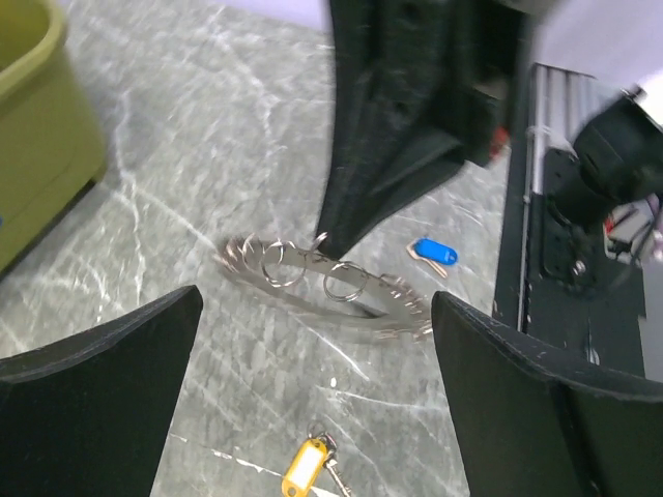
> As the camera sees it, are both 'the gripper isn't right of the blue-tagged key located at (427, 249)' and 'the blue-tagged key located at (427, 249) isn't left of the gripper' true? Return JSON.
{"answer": "yes"}
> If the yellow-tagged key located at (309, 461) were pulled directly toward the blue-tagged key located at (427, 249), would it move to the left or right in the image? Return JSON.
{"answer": "right"}
